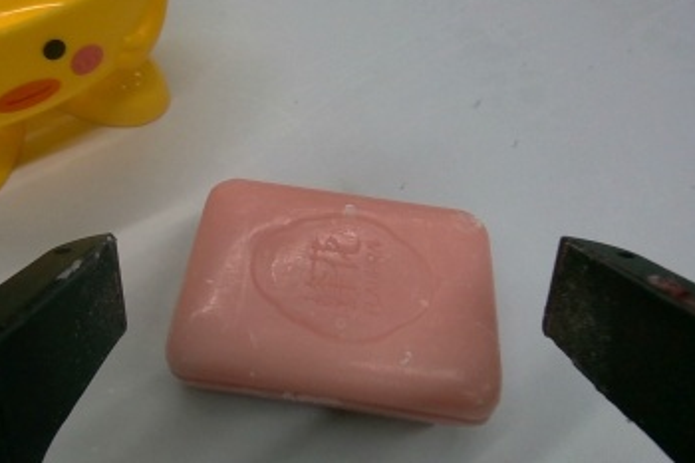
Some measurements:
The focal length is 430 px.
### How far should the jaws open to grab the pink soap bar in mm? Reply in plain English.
A gripper closing on the pink soap bar needs an opening of about 50 millimeters.

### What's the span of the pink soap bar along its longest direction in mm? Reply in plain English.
The longest side of the pink soap bar is approximately 72 millimeters.

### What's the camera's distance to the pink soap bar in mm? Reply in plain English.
The camera sees the pink soap bar at a depth of 96 millimeters.

